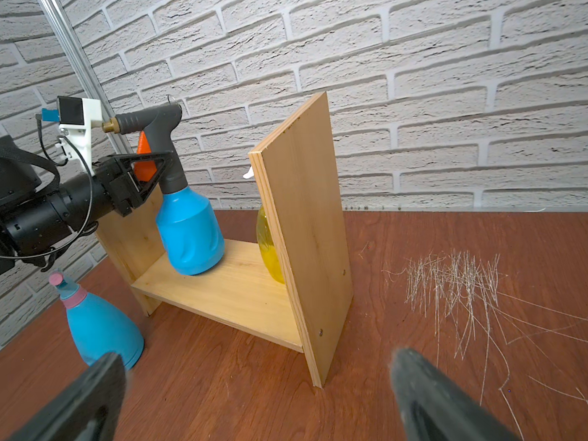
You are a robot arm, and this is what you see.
how far forward must the claw go to be level with the light-blue bottle at (103,329) Around 9.5 in
Align with the light-blue bottle at (103,329): left or right? Left
What lateral offset do the fingertips have to make up to be aligned with the blue pressure sprayer at (192,239)? Left 4.5 in
fingertips to the blue pressure sprayer at (192,239), forward component along the gripper's pointing direction only? Around 12.9 in
